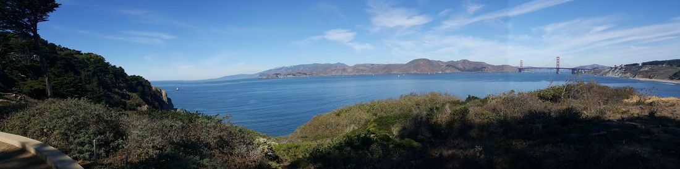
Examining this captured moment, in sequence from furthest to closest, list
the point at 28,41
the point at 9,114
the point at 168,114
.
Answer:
the point at 28,41 > the point at 168,114 > the point at 9,114

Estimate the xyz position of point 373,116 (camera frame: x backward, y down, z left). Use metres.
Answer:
(-22.36, 2.09, -2.19)

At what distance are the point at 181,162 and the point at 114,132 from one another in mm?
3959

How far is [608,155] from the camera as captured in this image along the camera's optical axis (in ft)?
21.8

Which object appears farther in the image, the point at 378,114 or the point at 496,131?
the point at 378,114

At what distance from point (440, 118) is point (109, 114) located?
36.0ft

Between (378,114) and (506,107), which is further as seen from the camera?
(378,114)

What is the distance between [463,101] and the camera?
2061cm

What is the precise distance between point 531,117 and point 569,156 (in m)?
5.36

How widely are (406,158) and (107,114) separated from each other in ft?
27.5

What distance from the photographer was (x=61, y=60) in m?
32.9

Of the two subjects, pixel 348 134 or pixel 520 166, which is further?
pixel 348 134

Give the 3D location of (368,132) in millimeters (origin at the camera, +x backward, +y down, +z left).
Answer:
(-11852, 1642, -970)

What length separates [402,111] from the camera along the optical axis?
2061cm

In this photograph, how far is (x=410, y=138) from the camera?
37.5 ft

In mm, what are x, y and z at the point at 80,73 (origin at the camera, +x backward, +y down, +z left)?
(-40000, -1224, 30199)

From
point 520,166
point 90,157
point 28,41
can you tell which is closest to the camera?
point 520,166

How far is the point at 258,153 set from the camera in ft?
27.8

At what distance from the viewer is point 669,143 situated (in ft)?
26.3

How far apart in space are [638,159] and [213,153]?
8748 millimetres

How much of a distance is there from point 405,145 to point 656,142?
5929 mm

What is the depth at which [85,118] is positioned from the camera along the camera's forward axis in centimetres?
915

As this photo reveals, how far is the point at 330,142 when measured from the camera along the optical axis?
12492mm
